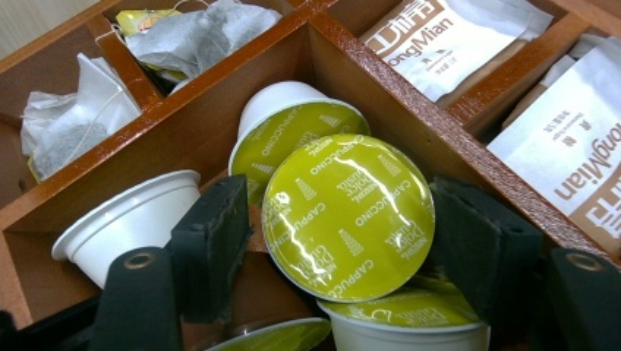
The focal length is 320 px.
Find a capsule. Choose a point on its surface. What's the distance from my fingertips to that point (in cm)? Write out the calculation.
Where the fingertips would meet: pixel (335, 193), depth ≈ 11.2 cm
Capsule: pixel (347, 215), depth ≈ 9.1 cm
Forward = object depth - fingertip depth = 9.1 - 11.2 = -2.1 cm
Right of the fingertips ≈ 0.2 cm
Down from the fingertips ≈ 0.5 cm
Straight-line distance = √(forward² + right² + down²) = √((-2.1)² + 0.2² + 0.5²) = 2.2 cm
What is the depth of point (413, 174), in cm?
8.8
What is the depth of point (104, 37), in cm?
12.0
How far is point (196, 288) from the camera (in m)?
0.065
